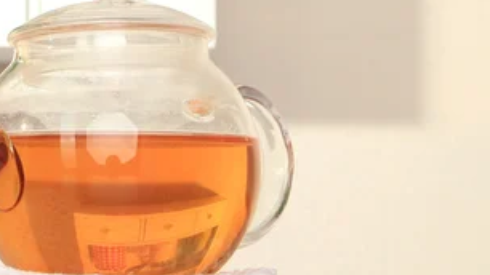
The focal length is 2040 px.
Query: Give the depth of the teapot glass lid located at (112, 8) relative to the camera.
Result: approx. 93.9 centimetres
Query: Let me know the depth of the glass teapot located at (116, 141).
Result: approx. 89.2 centimetres
